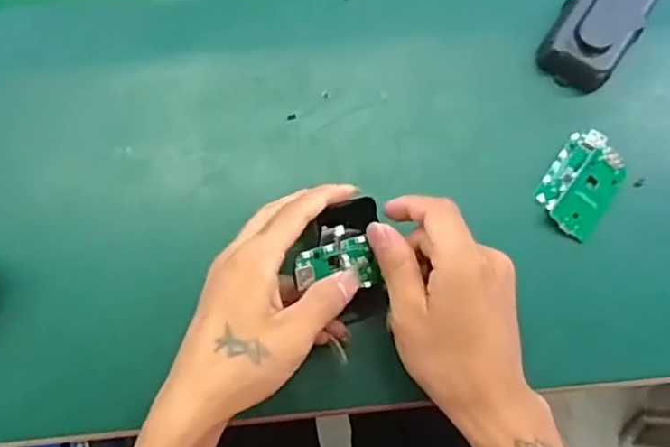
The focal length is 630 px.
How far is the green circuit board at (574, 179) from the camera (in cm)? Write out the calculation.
Edges: (608, 138), (552, 225)
Actual size ~ 6.9 cm
Size in the image = sqrt((608 - 552)**2 + (225 - 138)**2) = 103 px
Distance from the camera = focal length * actual size / size in the image = 630 * 6.9 / 103 = 42.2 cm
